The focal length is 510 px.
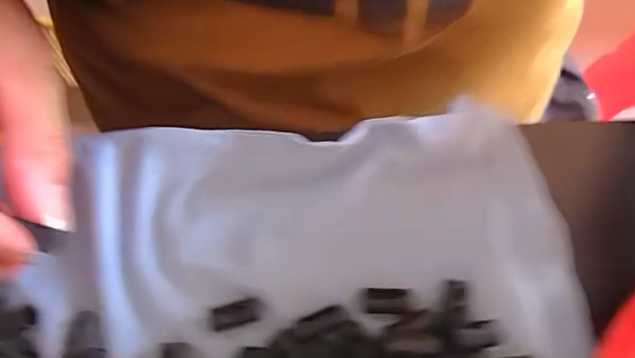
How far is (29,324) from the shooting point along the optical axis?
0.600ft

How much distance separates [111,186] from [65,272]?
3.6cm

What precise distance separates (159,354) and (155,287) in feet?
0.080

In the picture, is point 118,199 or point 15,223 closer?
point 15,223

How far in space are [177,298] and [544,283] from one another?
0.439 ft

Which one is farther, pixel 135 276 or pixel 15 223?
pixel 135 276

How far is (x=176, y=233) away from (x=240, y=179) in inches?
1.26

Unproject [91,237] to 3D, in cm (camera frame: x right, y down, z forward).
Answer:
(-8.6, 2.2, 19.5)

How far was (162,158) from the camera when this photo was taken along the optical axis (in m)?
0.207

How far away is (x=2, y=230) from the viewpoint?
0.163m

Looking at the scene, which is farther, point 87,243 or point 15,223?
point 87,243

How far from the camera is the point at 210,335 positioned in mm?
181

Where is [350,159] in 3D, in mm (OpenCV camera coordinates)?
(12, -7, 190)

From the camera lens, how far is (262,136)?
7.86 inches

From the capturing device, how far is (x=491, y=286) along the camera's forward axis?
179 millimetres

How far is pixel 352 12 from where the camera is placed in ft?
0.675

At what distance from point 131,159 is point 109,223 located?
2.7cm

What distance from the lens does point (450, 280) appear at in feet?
0.594

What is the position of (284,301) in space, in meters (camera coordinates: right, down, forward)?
(-0.012, 0.044, 0.183)

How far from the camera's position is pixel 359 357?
0.165m

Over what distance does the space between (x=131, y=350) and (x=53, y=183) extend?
65 mm
